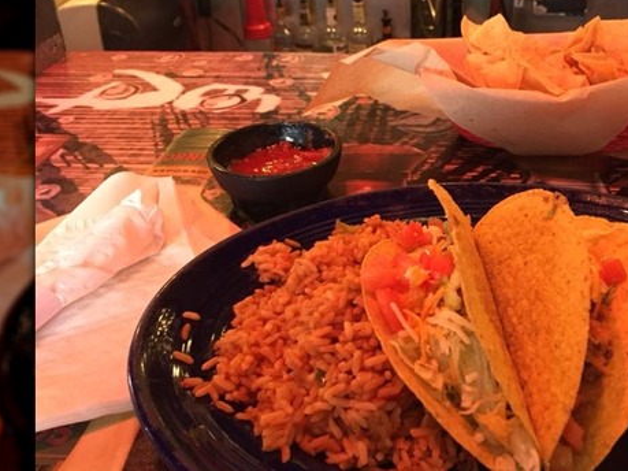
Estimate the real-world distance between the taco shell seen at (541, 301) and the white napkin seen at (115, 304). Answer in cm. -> 22.3
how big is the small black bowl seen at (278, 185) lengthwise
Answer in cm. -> 7.7
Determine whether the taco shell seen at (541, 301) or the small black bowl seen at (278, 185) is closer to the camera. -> taco shell
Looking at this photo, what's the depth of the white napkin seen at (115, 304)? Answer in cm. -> 50.8
